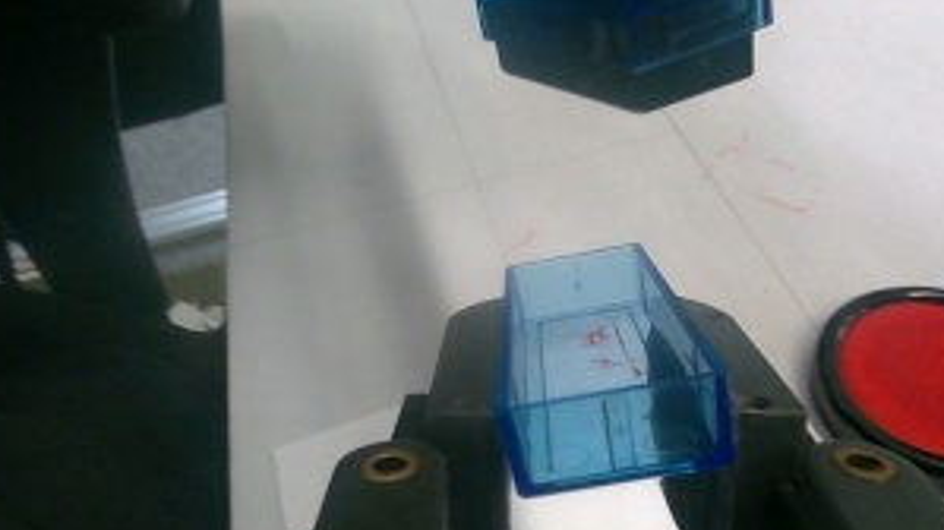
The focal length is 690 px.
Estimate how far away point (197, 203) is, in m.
1.23
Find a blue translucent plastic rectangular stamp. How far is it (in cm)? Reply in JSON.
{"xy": [585, 411], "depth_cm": 7.5}
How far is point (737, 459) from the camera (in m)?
0.07
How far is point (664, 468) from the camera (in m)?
0.07
